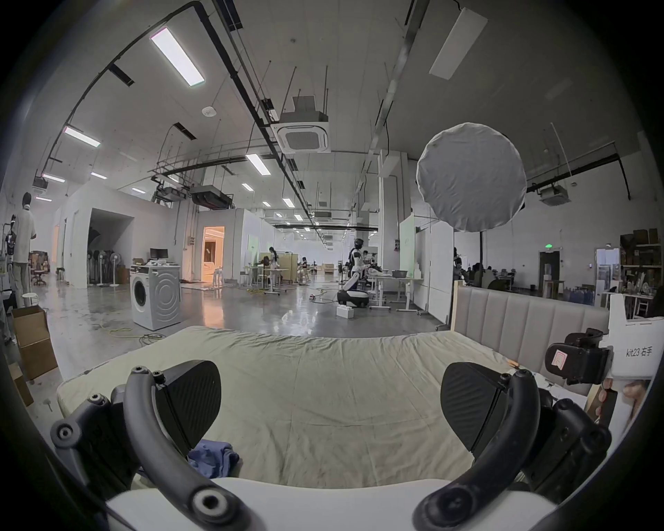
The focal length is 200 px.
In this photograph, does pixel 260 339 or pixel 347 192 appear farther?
pixel 347 192

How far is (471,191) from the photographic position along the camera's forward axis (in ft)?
3.646

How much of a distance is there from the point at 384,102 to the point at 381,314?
172.08 inches

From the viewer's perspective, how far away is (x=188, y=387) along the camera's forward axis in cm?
6.8

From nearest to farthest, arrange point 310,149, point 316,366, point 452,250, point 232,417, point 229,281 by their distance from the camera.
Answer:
point 232,417
point 316,366
point 452,250
point 310,149
point 229,281

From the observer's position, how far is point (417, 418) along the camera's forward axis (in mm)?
466

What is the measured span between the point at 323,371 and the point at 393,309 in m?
3.707

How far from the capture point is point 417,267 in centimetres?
396.2

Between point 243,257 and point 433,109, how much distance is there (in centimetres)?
788.1

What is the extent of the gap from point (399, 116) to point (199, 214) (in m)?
8.075

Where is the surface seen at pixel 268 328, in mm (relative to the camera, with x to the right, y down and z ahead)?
(-935, 922, 2716)

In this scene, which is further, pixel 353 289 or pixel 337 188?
pixel 337 188

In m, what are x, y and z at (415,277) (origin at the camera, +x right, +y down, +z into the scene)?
(1.730, 0.238, 3.890)

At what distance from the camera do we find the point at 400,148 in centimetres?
583.8

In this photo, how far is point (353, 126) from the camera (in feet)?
16.568

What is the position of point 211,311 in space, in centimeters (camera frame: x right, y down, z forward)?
(-232.9, 88.2, 329.3)

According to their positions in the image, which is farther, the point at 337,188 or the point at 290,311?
the point at 337,188

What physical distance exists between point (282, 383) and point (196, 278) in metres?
7.810

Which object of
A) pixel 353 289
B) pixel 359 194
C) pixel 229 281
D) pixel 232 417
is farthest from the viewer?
pixel 359 194

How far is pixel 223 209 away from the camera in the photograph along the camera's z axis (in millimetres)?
6956

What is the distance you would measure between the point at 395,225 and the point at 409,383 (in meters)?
6.209

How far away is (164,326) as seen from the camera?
76.31 inches

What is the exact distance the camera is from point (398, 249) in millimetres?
6204
